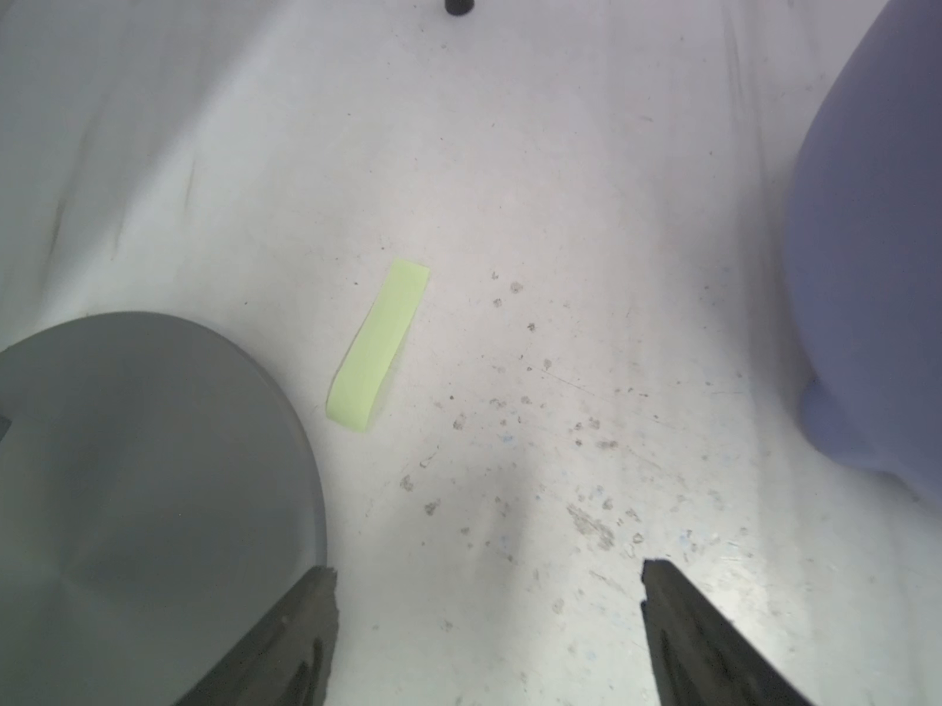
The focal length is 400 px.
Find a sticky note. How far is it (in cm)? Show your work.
Location: (355, 386)
Opposite edges: (341, 423), (409, 262)
Size in the image = √((409 − 341)² + (423 − 262)²) = 175 px
Physical size ≈ 7.3 cm
Distance from the camera = focal length × physical size ÷ size in the image = 400 × 7.3 ÷ 175 = 16.7 cm
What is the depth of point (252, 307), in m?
0.181
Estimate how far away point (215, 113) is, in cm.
21.1
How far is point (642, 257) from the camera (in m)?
0.173
